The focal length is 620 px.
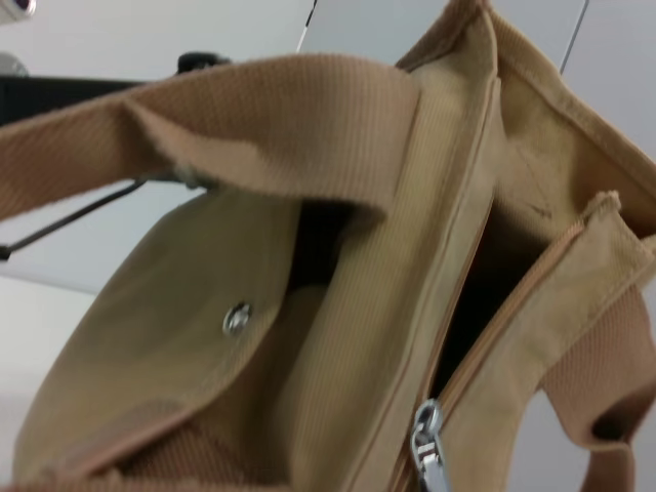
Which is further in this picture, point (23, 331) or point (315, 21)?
point (315, 21)

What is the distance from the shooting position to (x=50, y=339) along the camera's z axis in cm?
68.3

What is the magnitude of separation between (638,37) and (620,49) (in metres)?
0.017

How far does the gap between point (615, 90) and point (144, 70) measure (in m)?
0.506

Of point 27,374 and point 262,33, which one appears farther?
point 262,33

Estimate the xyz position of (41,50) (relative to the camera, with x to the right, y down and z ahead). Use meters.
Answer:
(-0.305, -0.205, 0.652)

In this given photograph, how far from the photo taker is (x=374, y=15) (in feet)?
2.530

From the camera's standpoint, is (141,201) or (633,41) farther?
(141,201)

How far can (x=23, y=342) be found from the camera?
0.657 meters

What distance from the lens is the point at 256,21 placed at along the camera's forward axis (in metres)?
0.803

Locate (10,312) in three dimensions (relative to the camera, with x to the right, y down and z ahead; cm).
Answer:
(-35.2, 7.0, 68.0)

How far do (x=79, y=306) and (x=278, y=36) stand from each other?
0.429 metres

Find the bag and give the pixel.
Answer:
(338, 339)

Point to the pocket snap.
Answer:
[237,319]

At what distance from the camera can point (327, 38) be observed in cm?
81.7

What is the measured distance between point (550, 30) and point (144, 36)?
0.443 meters

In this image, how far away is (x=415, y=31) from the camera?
0.724 m

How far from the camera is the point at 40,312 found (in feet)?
2.322

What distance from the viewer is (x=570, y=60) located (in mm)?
599
